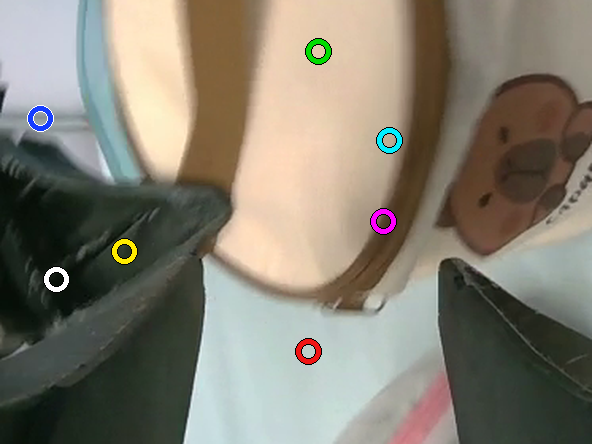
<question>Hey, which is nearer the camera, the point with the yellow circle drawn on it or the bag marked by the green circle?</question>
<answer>The bag marked by the green circle</answer>
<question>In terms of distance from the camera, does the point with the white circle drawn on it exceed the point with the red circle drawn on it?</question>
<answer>No</answer>
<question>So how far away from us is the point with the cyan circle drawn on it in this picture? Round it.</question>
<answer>0.17 metres</answer>
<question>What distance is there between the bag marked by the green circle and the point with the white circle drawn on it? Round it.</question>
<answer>0.14 metres</answer>
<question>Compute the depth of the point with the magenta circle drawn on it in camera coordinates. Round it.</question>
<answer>0.17 metres</answer>
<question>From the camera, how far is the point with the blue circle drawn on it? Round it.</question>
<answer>0.93 metres</answer>
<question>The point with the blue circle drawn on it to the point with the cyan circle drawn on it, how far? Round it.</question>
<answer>0.87 metres</answer>
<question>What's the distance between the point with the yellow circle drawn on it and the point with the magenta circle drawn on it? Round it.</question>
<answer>0.12 metres</answer>
